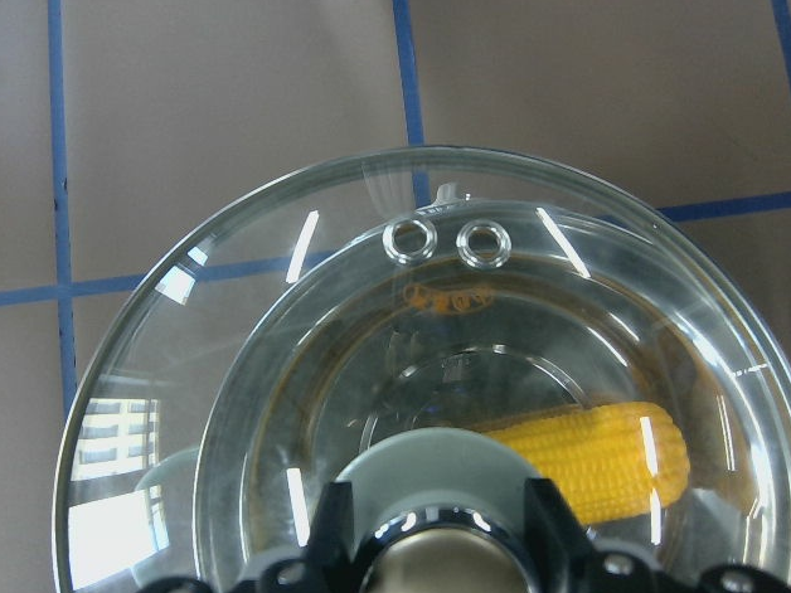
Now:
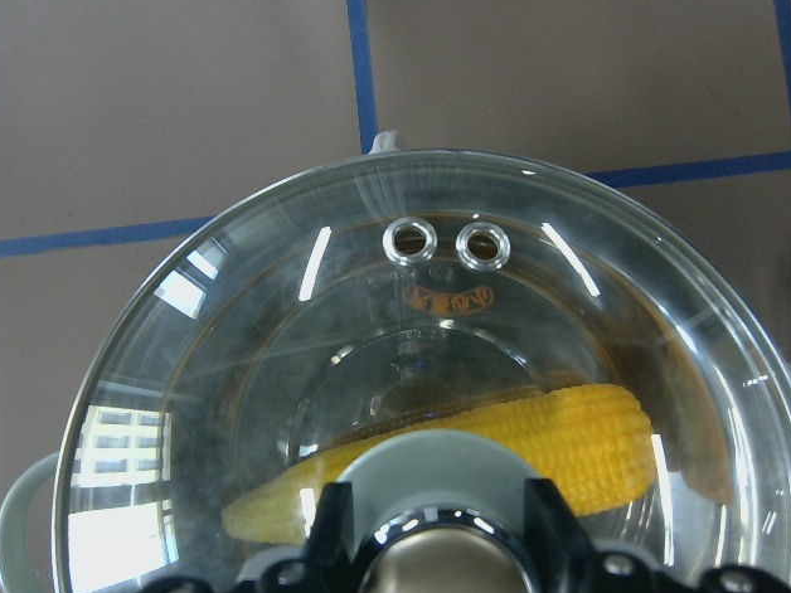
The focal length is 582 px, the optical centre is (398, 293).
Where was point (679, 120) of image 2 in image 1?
[701, 161]
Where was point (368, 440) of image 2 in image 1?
hidden
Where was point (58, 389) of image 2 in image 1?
hidden
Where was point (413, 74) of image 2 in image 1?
[459, 121]
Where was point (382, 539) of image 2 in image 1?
moved
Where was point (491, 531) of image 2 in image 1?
moved
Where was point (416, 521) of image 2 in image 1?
moved
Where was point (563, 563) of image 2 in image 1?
on the gripper
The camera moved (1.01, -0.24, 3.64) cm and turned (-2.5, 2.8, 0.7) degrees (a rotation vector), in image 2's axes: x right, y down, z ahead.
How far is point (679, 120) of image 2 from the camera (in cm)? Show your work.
In image 1: (701, 161)
Lens distortion: small
Corrected for the turn = (701, 161) rotated by (2.5, -2.8, -0.7) degrees = (667, 134)
Shift in y = 134 - 120 = 14 px
Pixels from centre = 134 - 293 = -159 px
Depth = (focal length * move down - pixels from centre * move ahead) / shift = (582 * (-0.24) - (-159) * 3.64) / 14 = (-139.68 - (-578.76)) / 14 = 439.08 / 14 = 31.4 cm
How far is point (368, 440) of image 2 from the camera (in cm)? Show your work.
In image 1: hidden, so can't triangulate
Depth ~ 26.5 cm
